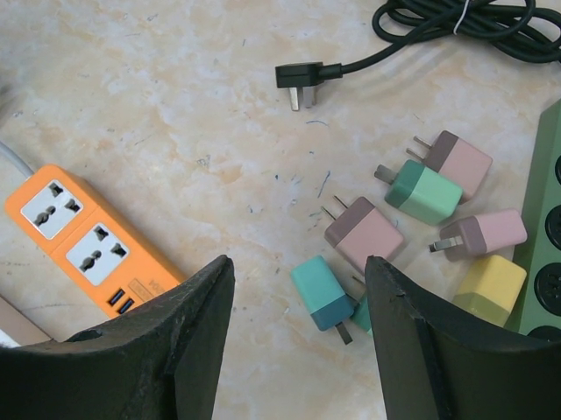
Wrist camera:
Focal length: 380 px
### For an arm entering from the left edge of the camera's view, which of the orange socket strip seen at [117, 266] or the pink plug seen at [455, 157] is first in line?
the orange socket strip

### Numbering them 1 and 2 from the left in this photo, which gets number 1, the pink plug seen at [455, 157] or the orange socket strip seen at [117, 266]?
the orange socket strip

